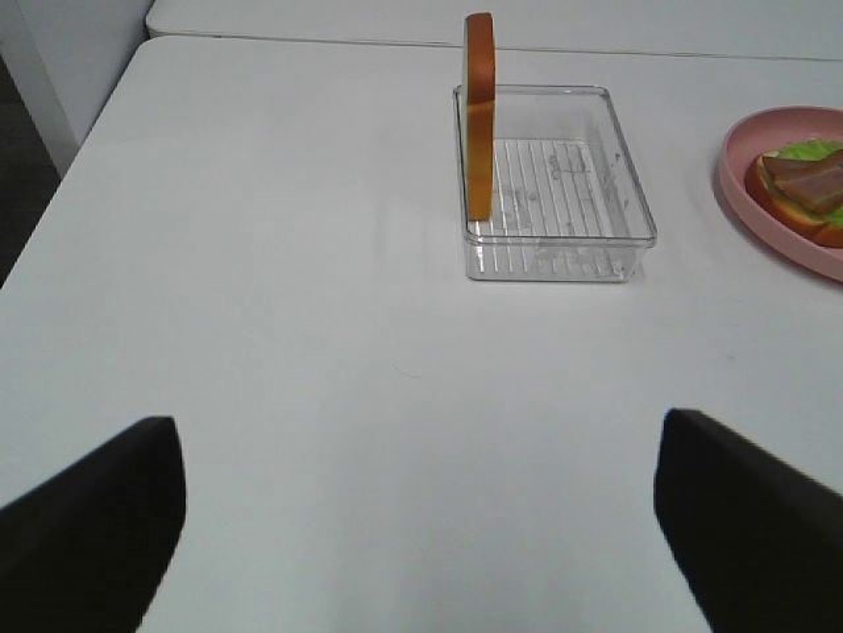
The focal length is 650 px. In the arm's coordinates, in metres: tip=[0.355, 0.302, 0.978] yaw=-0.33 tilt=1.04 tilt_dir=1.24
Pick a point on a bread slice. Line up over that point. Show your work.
Bread slice: at (478, 53)
Where the gripper would land: below the image
Offset right in the image ≈ 0.045 m
Offset up in the image ≈ 0.356 m
Image right, in the arm's axes = (cos(yaw), sin(yaw)) = (cos(-0.33), sin(-0.33)) = (0.946, -0.324)
Image up, in the arm's axes = (-sin(yaw), cos(yaw)) = (0.324, 0.946)
Move = offset right · image right + offset up · image up = 0.045 · (0.946, -0.324) + 0.356 · (0.324, 0.946) = (0.158, 0.322) m
New position = tip + move = (0.355, 0.302) + (0.158, 0.322) = (0.513, 0.624) m
Length of the move = √(0.158² + 0.322²) = 0.359 m
Lined up before moving (within 0.02 m)? 0.359 ≥ 0.02, so no
